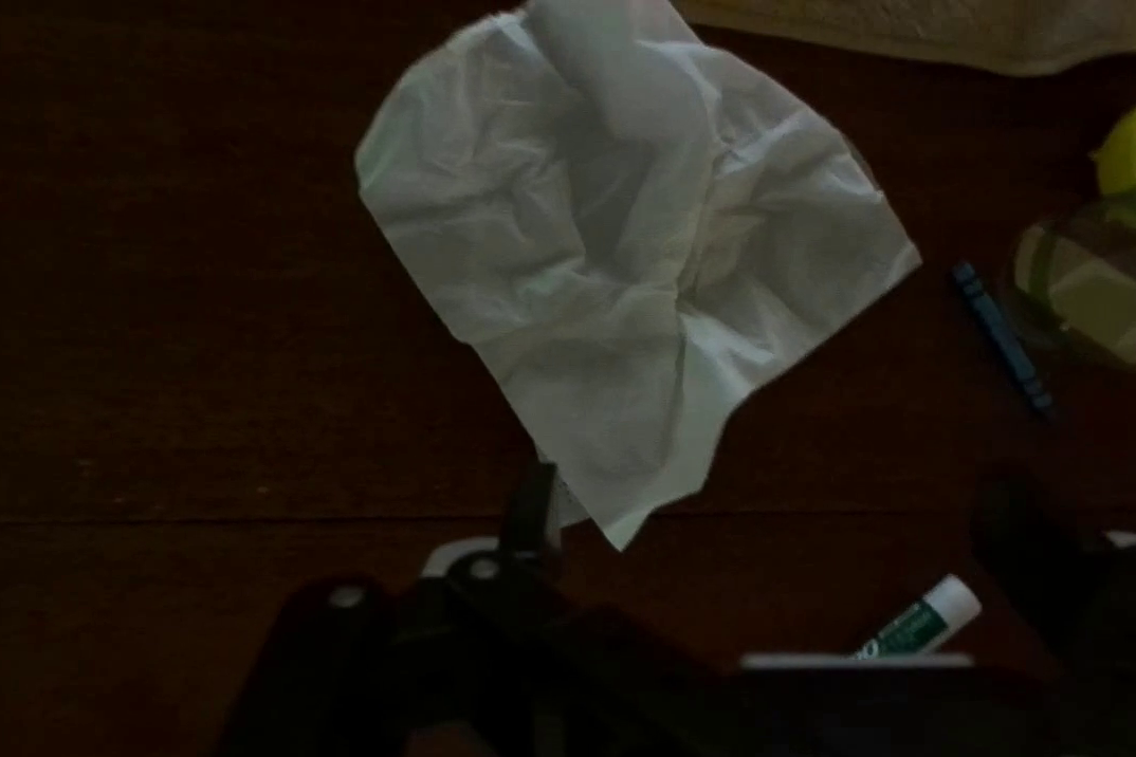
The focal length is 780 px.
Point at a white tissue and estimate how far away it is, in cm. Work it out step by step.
Location: (645, 234)
Edge pixels: (469, 342), (794, 98)
Apparent span = √((794 − 469)² + (342 − 98)²) = 406 px
Real span ≈ 15.6 cm
Distance from the camera = focal length × real span / apparent span = 780 × 15.6 / 406 = 30.0 cm
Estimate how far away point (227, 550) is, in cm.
29.4
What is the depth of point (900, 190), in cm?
32.6
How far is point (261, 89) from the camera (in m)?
0.282
